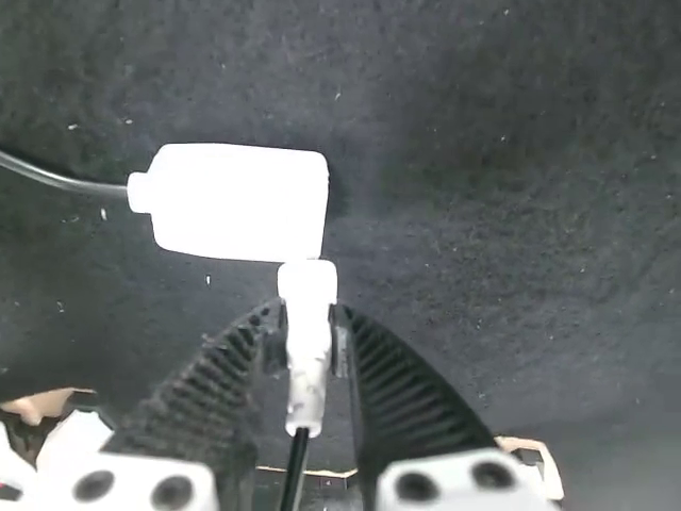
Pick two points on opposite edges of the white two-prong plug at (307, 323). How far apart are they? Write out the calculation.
True size: about 4.4 cm
Endpoints: (307, 260), (307, 427)
Apparent size = 427 - 260 = 167 px
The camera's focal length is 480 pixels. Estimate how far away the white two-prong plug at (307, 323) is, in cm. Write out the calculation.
Distance = focal length * true size / apparent size = 480 * 4.4 / 167 = 12.6 cm
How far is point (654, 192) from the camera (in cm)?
15.5
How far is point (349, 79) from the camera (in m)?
0.13
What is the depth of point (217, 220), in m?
0.14
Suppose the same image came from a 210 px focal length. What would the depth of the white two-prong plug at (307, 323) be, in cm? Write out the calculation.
Distance = focal length * true size / apparent size = 210 * 4.4 / 167 = 5.5 cm
